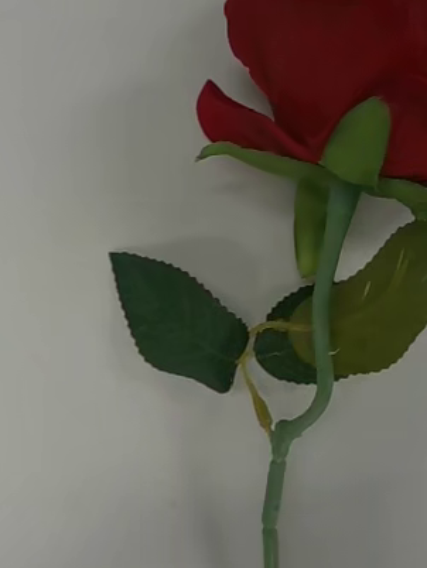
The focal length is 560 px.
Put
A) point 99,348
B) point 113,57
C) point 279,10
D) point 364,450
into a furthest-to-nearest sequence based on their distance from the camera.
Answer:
point 364,450 > point 99,348 > point 113,57 > point 279,10

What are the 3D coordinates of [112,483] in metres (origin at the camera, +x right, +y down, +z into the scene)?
(-0.036, 0.072, 0.198)

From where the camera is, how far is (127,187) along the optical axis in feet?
0.574

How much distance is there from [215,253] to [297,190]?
3.5 centimetres

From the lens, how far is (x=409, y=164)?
133mm

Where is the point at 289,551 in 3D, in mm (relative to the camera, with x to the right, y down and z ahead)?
(30, 105, 215)

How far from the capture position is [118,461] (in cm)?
19.7

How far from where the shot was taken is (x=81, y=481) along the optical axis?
19.6 centimetres

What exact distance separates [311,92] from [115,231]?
8.0 cm

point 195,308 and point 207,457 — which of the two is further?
point 207,457

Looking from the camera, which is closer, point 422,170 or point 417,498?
point 422,170

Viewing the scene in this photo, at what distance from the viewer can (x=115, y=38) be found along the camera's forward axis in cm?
16.5

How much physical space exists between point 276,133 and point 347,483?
0.463ft

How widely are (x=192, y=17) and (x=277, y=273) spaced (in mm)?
84

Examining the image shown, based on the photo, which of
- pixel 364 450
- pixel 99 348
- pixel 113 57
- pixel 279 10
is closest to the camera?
pixel 279 10

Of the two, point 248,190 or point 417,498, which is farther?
point 417,498

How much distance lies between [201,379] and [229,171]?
0.067 m

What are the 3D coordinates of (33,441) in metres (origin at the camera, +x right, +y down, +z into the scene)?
(-0.063, 0.055, 0.191)

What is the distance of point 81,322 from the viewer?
0.183m

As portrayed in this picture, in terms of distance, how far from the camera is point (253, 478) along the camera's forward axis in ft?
0.673

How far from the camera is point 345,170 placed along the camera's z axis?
0.421 feet

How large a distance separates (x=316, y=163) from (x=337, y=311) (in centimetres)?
4.5

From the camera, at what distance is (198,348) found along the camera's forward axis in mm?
171
